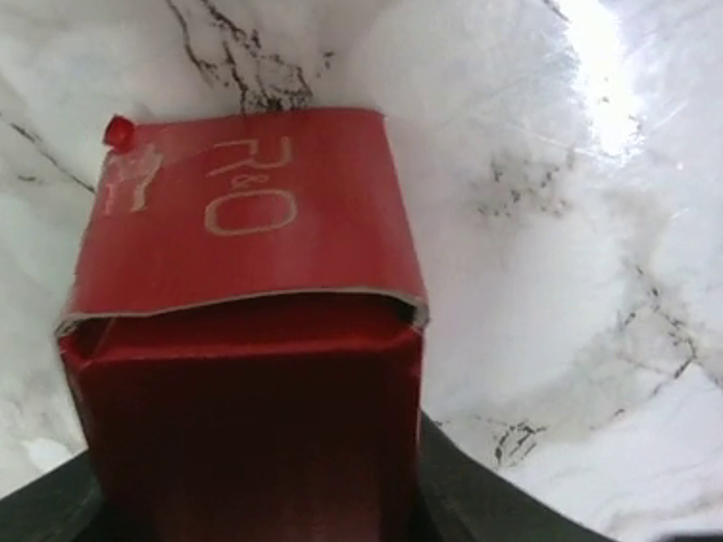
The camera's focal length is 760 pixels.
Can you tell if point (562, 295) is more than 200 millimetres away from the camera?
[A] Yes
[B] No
[B]
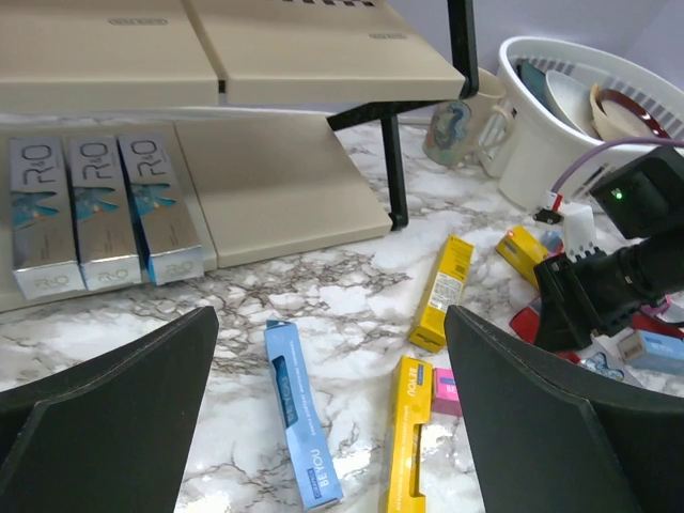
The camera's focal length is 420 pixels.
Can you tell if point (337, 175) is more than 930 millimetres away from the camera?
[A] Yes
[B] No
[B]
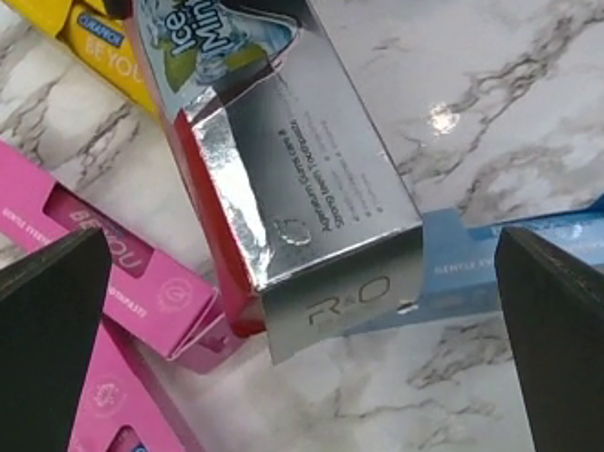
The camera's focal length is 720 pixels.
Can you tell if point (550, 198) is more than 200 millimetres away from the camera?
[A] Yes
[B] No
[A]
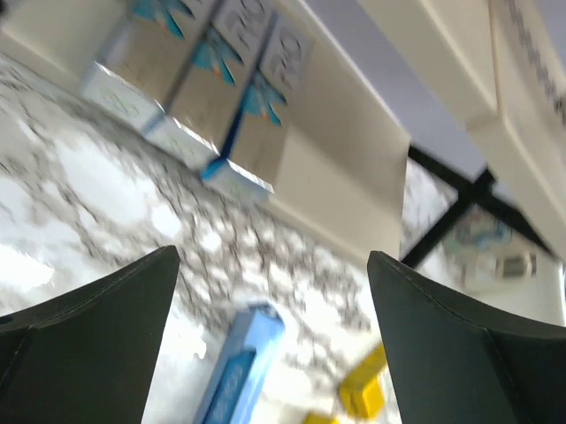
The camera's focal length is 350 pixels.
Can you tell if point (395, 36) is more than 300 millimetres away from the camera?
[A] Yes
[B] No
[B]
